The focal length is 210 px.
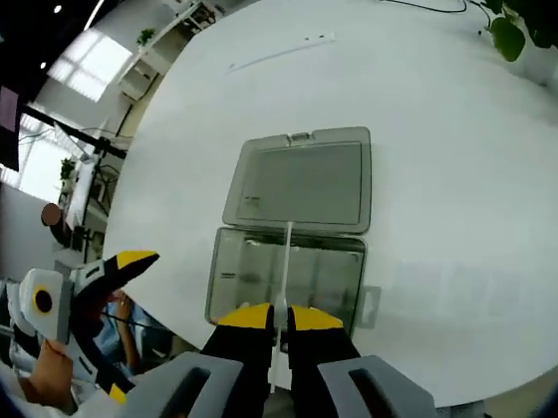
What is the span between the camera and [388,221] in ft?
0.637

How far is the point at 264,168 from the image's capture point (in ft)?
0.828

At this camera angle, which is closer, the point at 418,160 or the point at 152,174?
the point at 418,160

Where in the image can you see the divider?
(285, 261)

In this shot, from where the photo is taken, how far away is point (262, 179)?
0.814 feet

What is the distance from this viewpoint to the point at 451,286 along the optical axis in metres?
0.144

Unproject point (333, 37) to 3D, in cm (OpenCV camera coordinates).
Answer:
(10.6, -33.9, 30.3)

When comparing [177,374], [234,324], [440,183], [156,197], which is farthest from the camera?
[156,197]

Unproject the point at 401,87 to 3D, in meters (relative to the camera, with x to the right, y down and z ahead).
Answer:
(0.167, -0.169, 0.219)

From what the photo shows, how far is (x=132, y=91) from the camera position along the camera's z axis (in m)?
3.058

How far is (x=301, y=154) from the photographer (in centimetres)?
23.8

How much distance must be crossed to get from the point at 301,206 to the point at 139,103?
4.870m

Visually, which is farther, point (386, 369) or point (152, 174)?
point (152, 174)

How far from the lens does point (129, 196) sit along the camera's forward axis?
1.620 ft

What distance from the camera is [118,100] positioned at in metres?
3.171

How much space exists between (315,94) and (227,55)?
0.372m

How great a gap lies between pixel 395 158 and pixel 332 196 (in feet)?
0.290

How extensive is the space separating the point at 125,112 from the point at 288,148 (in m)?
5.124
